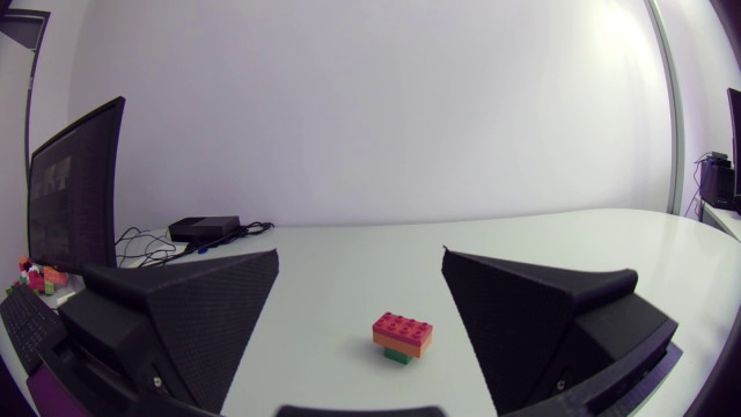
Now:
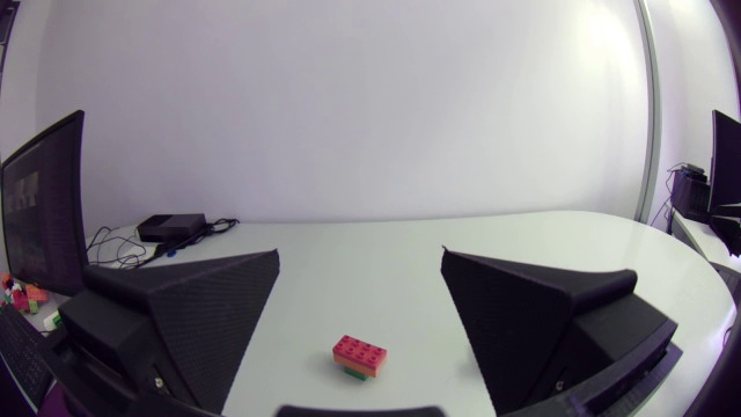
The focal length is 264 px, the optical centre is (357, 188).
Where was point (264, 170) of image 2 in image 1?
[300, 173]
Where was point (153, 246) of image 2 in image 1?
[184, 245]
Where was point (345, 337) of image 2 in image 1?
[387, 314]
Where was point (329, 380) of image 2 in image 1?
[365, 364]
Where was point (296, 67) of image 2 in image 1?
[332, 73]
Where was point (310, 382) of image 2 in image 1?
[345, 367]
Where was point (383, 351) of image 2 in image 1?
[429, 326]
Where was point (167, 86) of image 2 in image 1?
[204, 92]
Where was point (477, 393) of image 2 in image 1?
hidden
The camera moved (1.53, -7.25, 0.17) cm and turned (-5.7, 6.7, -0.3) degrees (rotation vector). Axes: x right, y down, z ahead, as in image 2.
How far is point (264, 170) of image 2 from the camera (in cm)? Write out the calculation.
Same point in image 1: (300, 173)
Lens distortion: small
With the camera's turn undone = (300, 173) rotated by (5.7, -6.7, 0.3) degrees = (266, 145)
Parallax in y = 145 - 170 = -25 px
Pixels from centre = 145 - 188 = -43 px
Depth = (focal length * move down - pixels from centre * move ahead) / parallax = (264 * (-7.25) - (-43) * 0.17) / (-25) = (-1914 - (-7.31)) / (-25) = -1906.69 / (-25) = 76.3 cm
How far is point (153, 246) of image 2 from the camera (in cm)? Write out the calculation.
Same point in image 1: (184, 245)
Lens distortion: too large to triangulate
Depth by eye ≈ 62.5 cm
